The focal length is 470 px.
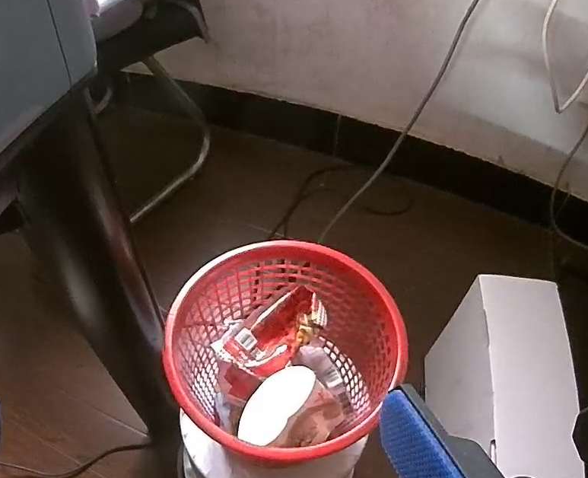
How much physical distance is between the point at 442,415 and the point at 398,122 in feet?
2.13

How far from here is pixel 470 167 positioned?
3.646 feet

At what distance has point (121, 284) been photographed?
0.36 meters

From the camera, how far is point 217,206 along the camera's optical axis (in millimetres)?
1156

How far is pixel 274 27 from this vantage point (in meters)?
0.98

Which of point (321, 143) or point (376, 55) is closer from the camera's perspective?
point (376, 55)

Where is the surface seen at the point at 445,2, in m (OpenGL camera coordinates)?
(0.325, 0.466, -0.824)

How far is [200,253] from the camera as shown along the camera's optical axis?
3.502 ft

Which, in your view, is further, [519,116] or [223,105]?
[223,105]

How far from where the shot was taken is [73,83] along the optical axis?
0.22 m

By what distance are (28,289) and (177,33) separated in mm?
666

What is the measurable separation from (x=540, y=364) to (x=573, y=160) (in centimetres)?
61.6

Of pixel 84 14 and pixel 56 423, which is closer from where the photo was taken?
pixel 84 14

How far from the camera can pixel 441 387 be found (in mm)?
791

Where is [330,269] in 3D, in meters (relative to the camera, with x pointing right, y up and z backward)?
(0.037, -0.030, -0.470)

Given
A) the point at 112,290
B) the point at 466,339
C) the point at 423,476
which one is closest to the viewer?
the point at 423,476

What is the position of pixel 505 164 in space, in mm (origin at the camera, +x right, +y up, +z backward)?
(523, 180, -1053)

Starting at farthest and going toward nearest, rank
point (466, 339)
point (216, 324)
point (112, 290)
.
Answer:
point (466, 339) → point (216, 324) → point (112, 290)

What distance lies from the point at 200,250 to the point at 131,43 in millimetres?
512

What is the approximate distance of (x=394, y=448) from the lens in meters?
0.10

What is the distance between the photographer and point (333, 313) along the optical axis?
0.49 meters

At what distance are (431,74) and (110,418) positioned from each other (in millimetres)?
964

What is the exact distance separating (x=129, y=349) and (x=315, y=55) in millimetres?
807
